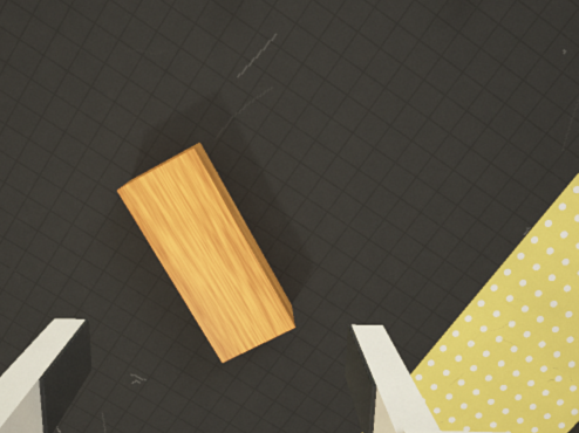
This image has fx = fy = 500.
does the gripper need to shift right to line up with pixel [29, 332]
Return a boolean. False
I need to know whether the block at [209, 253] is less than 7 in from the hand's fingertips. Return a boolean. True
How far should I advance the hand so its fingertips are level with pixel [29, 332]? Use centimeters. 10.0 cm.
